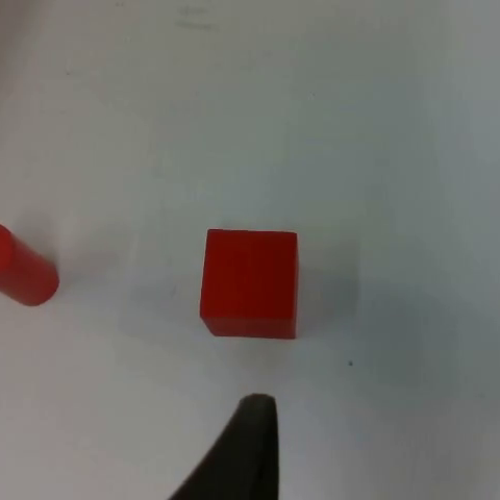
If this photo were rotated a quarter turn counterclockwise, would the red cube at x=249, y=284 end up below or above the cylinder at x=14, y=269?
above
Which way should the cylinder at x=14, y=269 slide to get farther from the centre of the photo, right or left?
left
